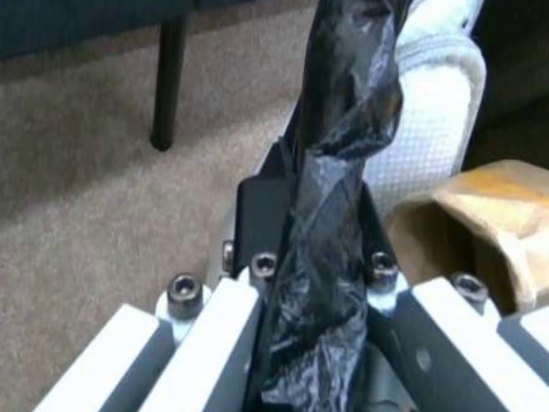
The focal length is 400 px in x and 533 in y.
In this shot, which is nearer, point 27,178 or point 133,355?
point 133,355

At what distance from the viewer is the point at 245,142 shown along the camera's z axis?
520 mm

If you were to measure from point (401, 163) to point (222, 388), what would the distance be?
0.098 m

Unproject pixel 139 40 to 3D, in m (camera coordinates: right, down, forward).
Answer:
(-0.177, -0.162, 0.513)

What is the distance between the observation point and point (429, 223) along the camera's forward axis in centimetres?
15.7

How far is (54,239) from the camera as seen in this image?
402 millimetres

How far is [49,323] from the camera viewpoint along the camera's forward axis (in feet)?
1.235

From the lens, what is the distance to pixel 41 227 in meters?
0.401

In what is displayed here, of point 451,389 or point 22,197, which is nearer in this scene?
point 451,389

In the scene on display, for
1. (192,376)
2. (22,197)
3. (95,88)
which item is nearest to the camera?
(192,376)

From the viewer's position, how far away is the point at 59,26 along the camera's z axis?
256 mm

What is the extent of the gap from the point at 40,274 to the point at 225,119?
25.0 cm

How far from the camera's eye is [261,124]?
1.774 feet

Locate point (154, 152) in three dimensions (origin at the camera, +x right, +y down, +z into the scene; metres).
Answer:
(-0.141, -0.047, 0.469)

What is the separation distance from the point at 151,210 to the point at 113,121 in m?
0.096

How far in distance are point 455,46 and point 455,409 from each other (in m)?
0.099

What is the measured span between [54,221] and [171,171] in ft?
0.419

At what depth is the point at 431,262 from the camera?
15.9cm

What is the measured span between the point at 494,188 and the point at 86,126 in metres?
0.427

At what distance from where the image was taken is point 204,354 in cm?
7.3

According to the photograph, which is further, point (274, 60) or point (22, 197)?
point (274, 60)

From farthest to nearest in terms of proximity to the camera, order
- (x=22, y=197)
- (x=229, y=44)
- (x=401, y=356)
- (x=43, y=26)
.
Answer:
(x=229, y=44), (x=22, y=197), (x=43, y=26), (x=401, y=356)

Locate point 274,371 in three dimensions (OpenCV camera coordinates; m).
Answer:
(0.000, 0.025, 0.083)
